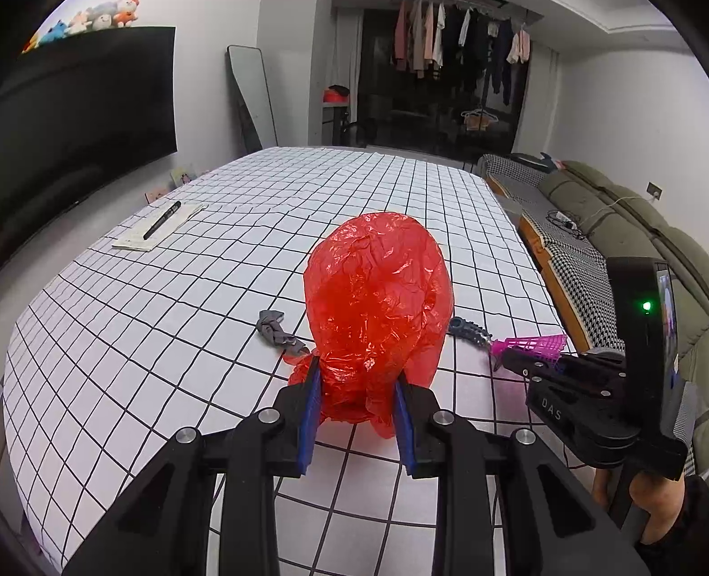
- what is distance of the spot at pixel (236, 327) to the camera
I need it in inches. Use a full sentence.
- The spot at pixel (236, 327) sits 10.2 in from the camera.
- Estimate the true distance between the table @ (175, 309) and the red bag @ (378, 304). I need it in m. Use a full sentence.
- Between the table @ (175, 309) and the red bag @ (378, 304), the distance is 0.266 m.
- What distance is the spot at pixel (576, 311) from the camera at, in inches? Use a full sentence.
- The distance from the camera to the spot at pixel (576, 311) is 33.3 in.
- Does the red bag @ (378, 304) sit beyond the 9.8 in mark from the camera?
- No
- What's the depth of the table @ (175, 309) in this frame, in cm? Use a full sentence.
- Looking through the camera, the table @ (175, 309) is about 26.8 cm away.
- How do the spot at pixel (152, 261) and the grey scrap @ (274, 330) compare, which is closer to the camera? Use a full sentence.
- Looking at the spot at pixel (152, 261) and the grey scrap @ (274, 330), what sits nearer the lens is the grey scrap @ (274, 330).
